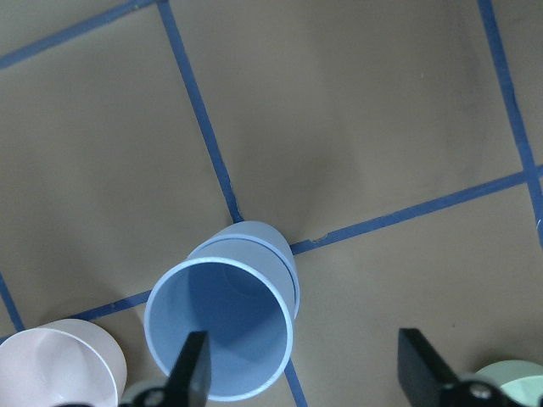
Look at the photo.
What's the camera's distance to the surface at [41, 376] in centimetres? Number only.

36.3

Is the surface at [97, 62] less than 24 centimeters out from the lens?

no

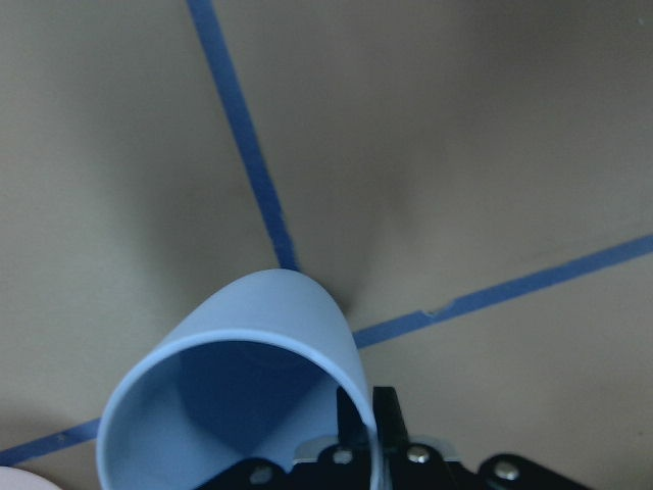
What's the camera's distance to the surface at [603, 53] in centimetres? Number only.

20.3

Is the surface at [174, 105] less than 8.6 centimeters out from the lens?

no

